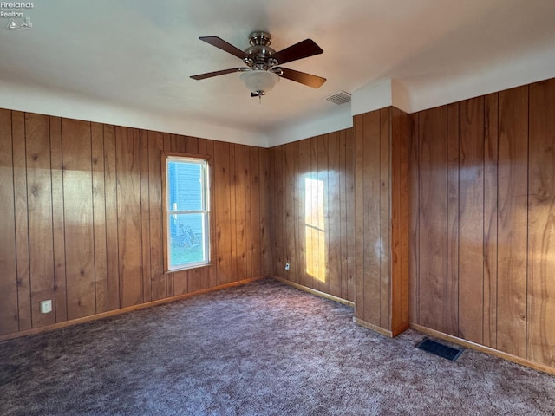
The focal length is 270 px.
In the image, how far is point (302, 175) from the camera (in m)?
4.08

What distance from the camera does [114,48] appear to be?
6.54 feet

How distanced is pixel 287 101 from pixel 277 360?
106 inches

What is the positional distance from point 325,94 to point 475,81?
1356 mm

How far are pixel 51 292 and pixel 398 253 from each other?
3.67m

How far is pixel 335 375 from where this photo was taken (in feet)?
6.72

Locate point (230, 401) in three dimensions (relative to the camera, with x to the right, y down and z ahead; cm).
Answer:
(-32, 131, 180)

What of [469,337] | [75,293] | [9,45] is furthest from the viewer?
[75,293]

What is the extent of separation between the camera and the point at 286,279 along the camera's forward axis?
440cm

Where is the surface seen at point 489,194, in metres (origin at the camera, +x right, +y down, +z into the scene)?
(1.85, -0.12, 2.32)

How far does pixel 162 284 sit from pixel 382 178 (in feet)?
10.1

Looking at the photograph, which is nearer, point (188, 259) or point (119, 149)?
point (119, 149)

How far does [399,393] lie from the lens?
185cm

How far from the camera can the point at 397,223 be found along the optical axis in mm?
2656

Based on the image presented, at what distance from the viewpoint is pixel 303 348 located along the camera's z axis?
95.5 inches

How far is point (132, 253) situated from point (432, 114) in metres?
3.78

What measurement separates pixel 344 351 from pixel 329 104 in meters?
2.67

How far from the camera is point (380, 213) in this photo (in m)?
2.67

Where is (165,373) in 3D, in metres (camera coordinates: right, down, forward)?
(-0.89, 1.30, 2.10)

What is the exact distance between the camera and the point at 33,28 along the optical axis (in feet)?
5.69

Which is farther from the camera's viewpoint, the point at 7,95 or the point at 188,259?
the point at 188,259

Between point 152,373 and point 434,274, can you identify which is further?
point 434,274

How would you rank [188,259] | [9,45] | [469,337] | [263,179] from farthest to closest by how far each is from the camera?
[263,179] > [188,259] > [469,337] > [9,45]
